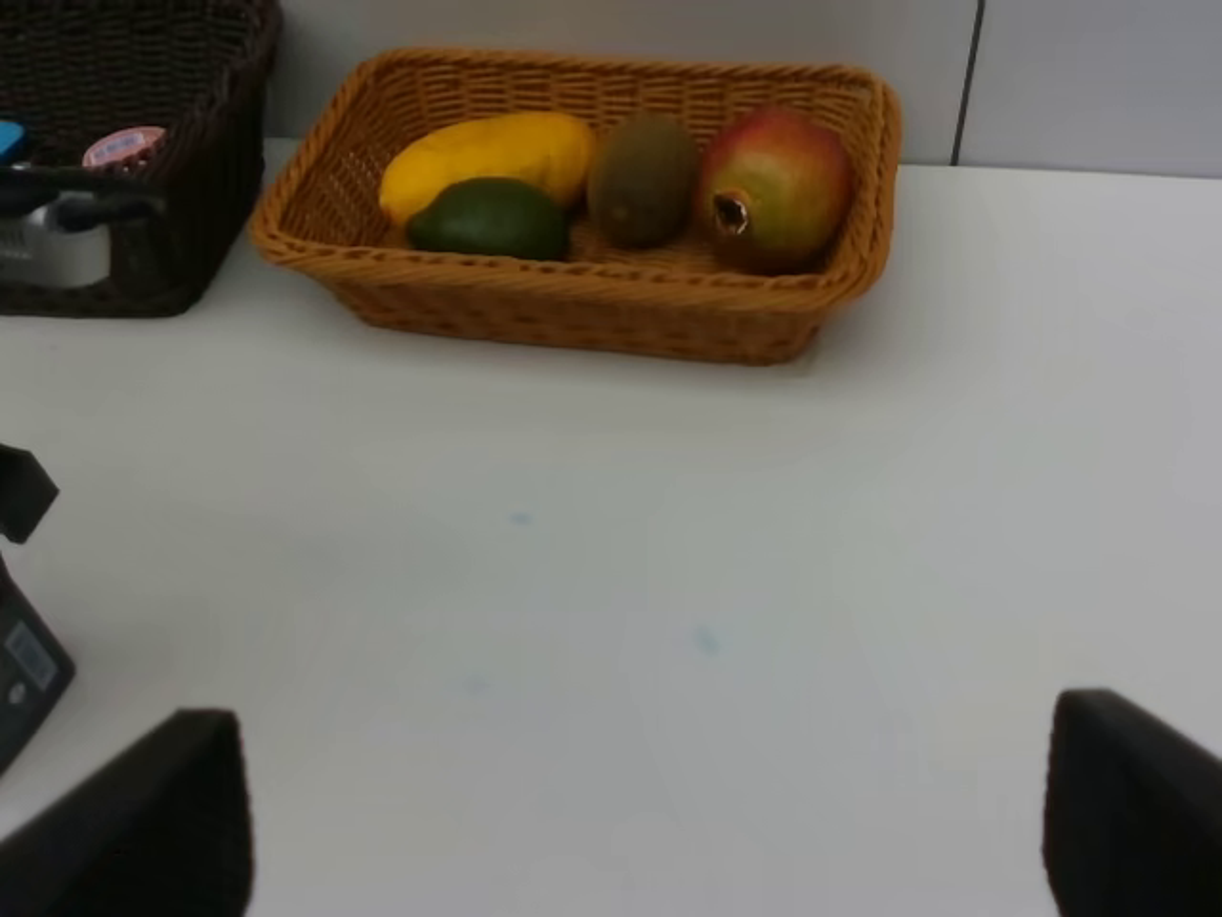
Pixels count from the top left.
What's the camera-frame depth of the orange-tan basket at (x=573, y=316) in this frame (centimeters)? Roughly 54.6 centimeters from the viewpoint.
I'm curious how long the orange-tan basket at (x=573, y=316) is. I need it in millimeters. I'd put the orange-tan basket at (x=573, y=316) at 299 millimeters.
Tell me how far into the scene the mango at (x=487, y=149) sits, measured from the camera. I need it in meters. Somewhere near 0.608 meters.
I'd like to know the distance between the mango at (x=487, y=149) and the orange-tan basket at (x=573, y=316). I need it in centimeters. Best guess: 12.3 centimeters.
